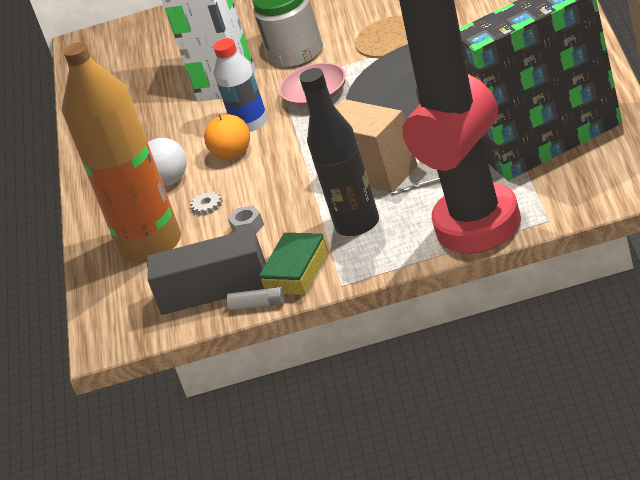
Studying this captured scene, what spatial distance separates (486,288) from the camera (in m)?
3.748

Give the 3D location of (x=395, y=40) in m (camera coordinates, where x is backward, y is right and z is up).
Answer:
(-3.075, 0.109, 0.288)

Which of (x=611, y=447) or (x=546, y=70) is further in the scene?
(x=611, y=447)

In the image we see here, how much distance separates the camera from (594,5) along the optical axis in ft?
8.749

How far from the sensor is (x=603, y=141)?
2.756 m

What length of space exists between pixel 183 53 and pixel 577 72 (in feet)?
2.045

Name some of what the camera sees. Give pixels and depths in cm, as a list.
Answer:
- block (205,271): 267.0 cm
- nut (245,219): 281.6 cm

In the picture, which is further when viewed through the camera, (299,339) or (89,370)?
(299,339)

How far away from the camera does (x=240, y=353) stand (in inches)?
148.04

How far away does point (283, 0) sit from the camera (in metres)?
3.043

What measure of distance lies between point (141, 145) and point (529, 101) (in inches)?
19.58

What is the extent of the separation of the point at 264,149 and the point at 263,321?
380mm

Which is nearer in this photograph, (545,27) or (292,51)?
(545,27)

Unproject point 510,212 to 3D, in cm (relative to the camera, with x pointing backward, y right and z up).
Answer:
(-263.1, 23.5, 3.4)

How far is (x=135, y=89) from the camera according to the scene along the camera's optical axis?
3164mm

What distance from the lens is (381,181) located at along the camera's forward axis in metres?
2.784

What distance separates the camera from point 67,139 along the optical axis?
310.2cm

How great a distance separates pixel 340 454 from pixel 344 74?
0.828 m
